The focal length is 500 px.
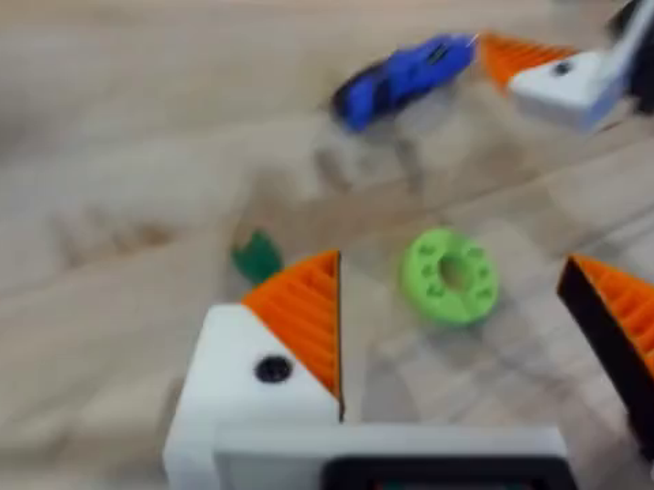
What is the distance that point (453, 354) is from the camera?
42.4cm

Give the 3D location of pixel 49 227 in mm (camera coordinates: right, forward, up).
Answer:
(-198, 358, 12)

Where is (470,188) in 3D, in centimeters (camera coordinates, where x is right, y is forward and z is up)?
(15.1, 51.9, 5.9)

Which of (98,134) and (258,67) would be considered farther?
(258,67)

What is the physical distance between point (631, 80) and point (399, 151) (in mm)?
229

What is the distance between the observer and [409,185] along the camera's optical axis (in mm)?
491

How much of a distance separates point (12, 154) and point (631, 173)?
674 mm

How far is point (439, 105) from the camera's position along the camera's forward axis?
0.562 metres

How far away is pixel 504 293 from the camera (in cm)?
47.2

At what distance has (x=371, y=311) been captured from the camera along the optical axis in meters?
0.415

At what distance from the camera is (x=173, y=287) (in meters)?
0.367

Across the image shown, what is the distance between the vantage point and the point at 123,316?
0.347 meters

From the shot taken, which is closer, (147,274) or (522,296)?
(147,274)

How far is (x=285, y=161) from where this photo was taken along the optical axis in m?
0.453

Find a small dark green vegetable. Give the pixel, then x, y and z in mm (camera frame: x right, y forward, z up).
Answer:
(255, 255), at (-54, 377, -8)

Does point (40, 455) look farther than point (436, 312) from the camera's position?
No

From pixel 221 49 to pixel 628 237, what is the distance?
0.497m

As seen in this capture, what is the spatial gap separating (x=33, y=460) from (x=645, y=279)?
0.597m
